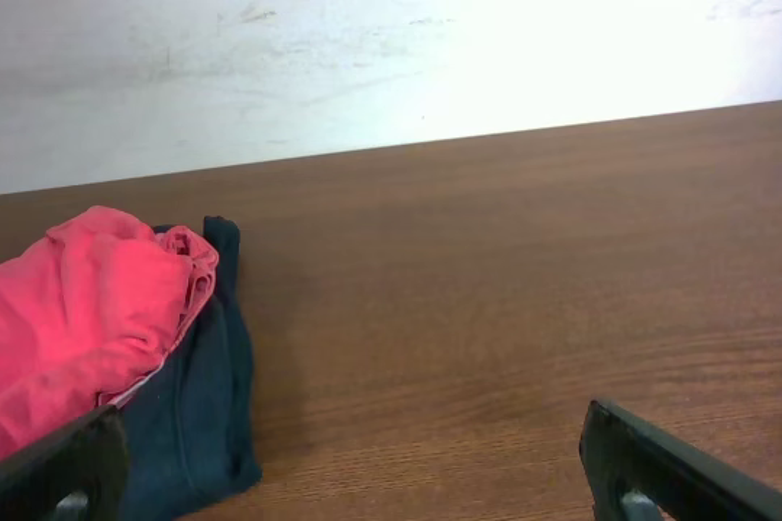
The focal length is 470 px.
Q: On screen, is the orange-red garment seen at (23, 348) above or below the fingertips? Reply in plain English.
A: The orange-red garment seen at (23, 348) appears above the fingertips in the camera image.
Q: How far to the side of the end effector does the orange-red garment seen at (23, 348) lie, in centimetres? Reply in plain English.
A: For the orange-red garment seen at (23, 348): 19.0 cm to the left.
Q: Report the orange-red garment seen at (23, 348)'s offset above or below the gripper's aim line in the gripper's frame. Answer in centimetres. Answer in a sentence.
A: The TCP, moving up or down in gripper coordinates to center on the orange-red garment seen at (23, 348), needs to go 8.9 cm down.
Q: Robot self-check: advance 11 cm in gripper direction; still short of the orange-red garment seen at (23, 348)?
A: Yep.
